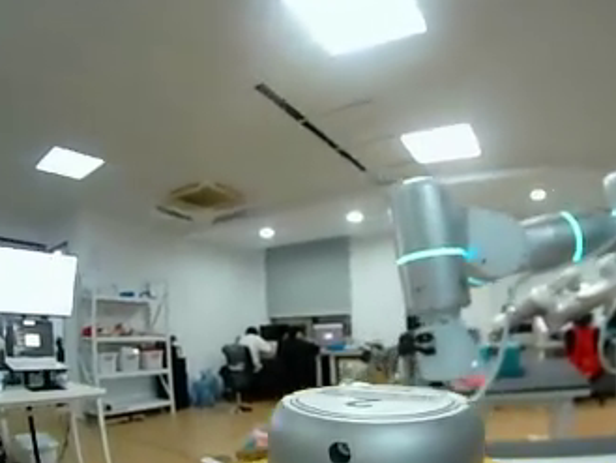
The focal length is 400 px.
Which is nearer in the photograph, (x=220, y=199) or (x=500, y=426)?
(x=500, y=426)

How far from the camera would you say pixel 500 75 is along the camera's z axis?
2.329 metres

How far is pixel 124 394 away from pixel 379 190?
3.931m

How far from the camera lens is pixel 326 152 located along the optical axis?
3609 millimetres

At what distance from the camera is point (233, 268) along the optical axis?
19.547 ft

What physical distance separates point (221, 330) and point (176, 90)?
385.1cm

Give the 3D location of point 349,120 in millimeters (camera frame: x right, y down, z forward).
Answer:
(301, -884, 3072)

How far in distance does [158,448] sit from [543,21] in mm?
4257

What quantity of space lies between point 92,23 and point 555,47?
2.731 m

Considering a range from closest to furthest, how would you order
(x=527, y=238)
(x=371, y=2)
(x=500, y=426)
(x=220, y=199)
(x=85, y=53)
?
1. (x=527, y=238)
2. (x=371, y=2)
3. (x=85, y=53)
4. (x=500, y=426)
5. (x=220, y=199)

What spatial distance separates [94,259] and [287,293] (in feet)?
9.166

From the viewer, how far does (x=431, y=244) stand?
0.513m

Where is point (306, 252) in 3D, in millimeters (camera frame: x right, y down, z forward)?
(-28, 298, 5779)

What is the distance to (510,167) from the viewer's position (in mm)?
3672

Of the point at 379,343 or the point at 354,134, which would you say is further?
the point at 379,343

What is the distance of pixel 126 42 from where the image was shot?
2041 millimetres

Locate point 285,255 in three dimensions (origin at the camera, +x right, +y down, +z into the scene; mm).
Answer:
(-336, 357, 5912)

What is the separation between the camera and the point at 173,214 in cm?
499.8

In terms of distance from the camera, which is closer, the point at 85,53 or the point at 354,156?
the point at 85,53

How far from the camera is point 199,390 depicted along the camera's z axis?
507.8 cm

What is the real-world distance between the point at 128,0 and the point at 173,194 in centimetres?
286.1

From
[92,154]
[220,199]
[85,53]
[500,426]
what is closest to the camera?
[85,53]

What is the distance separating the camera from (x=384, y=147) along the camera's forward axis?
348.6 centimetres
